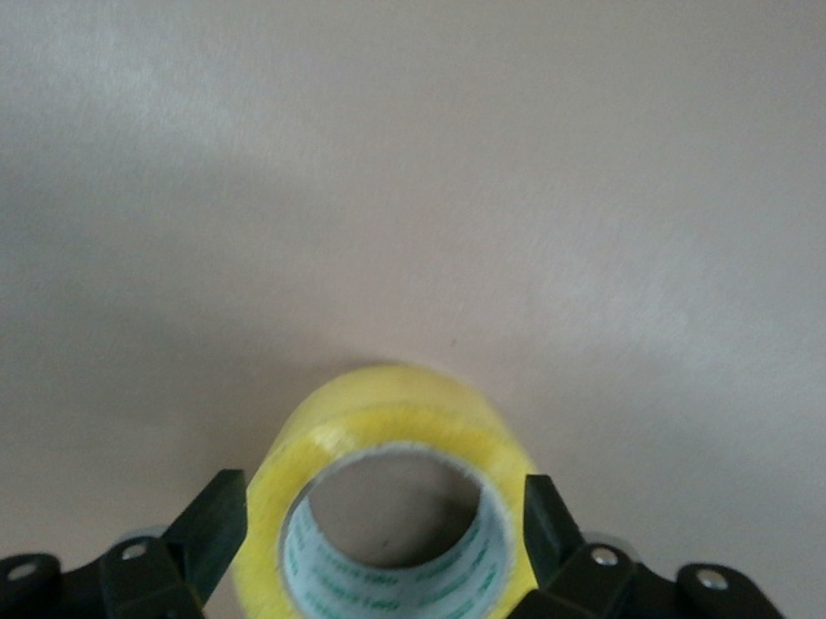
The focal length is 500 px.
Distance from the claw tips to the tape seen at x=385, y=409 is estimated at 3.3 centimeters.
